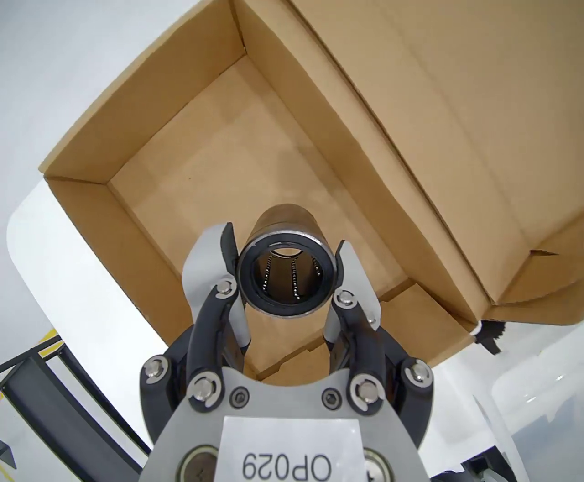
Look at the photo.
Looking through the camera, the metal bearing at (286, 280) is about 120 millimetres away.
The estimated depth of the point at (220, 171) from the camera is 224 millimetres.
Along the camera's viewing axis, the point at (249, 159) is 221 millimetres out.
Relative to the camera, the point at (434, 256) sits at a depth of 160 millimetres.
